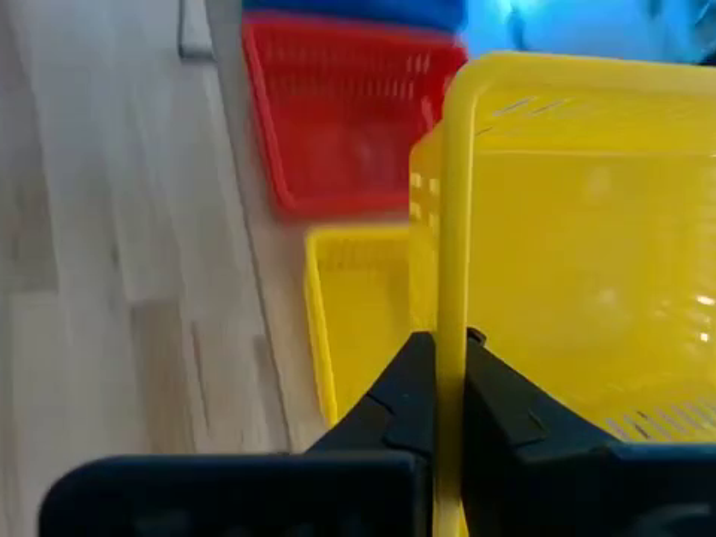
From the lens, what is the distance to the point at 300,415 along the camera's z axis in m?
0.29

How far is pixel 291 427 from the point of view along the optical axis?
283 millimetres

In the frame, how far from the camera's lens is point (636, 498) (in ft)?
0.12

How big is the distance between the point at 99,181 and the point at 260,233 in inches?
7.85

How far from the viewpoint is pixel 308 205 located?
25.5cm

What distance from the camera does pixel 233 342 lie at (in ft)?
1.40

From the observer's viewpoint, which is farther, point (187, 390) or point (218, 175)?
point (218, 175)

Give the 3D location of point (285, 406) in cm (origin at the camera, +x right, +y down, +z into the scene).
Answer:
(-4.2, 8.1, 28.6)

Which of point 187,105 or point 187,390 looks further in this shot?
point 187,105

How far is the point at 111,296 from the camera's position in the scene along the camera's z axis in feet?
1.31

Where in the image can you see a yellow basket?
(654, 255)

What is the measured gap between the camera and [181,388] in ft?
1.31

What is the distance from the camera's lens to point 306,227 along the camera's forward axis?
318 mm

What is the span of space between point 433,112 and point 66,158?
304 mm

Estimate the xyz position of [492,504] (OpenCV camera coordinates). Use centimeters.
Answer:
(2.0, 3.4, 6.8)

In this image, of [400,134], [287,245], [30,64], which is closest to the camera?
[287,245]

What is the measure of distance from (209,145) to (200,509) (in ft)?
1.55

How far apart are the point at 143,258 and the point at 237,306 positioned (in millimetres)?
87
